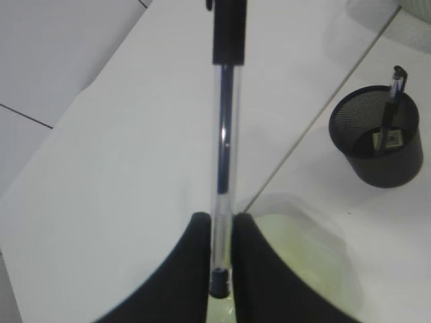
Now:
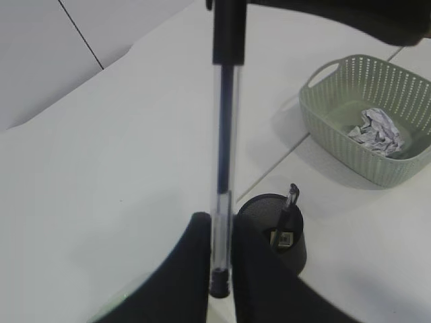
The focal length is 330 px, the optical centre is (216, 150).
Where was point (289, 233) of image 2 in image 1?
[396, 131]
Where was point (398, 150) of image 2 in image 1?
out of view
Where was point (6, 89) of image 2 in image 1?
[64, 55]
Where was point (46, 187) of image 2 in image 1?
[127, 139]
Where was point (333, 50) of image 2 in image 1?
out of view
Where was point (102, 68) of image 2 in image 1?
[146, 8]
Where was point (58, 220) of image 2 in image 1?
[146, 167]
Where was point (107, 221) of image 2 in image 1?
[190, 159]
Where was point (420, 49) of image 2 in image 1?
out of view
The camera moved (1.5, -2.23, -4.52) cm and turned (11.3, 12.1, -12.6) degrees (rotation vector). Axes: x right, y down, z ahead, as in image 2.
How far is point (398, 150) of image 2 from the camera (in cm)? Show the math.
Same point in image 1: out of view, so can't triangulate
Estimated depth ≈ 52.0 cm
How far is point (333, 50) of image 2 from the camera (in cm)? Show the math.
Same point in image 1: out of view, so can't triangulate
Estimated depth ≈ 72.0 cm
